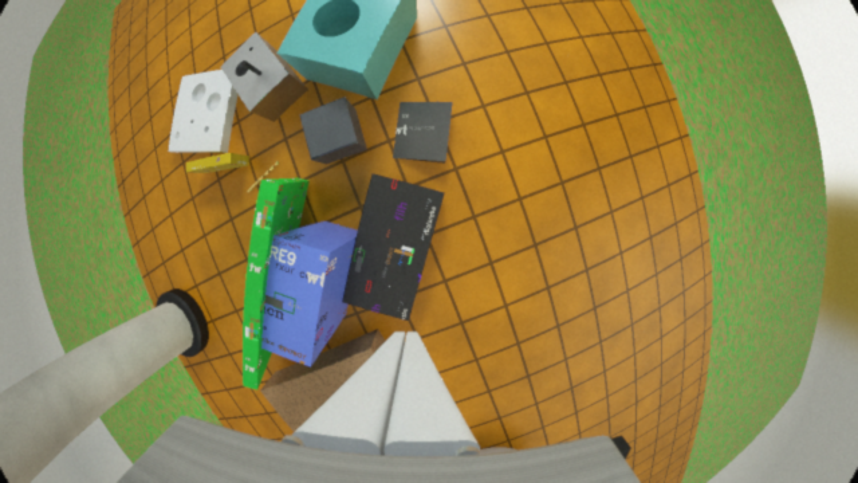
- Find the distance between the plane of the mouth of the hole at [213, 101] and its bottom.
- 0.8 centimeters
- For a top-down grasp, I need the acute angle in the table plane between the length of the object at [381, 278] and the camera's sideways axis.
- 75°
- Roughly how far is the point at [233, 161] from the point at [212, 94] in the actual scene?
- 9.7 centimeters
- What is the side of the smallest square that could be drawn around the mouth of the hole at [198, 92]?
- 2.3 centimeters
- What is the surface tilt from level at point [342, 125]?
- 1°
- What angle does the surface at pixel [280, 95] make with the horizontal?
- 90°
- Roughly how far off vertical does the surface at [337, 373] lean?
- 90°
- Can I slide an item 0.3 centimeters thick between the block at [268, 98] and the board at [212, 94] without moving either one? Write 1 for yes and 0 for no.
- 1
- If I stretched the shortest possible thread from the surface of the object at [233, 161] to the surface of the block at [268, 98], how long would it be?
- 4.4 centimeters
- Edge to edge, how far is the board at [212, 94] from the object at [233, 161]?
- 0.8 centimeters
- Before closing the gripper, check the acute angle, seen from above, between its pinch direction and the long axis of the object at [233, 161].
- 1°
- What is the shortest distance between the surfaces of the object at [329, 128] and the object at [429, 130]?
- 2.4 centimeters
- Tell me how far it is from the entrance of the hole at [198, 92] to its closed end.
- 0.9 centimeters
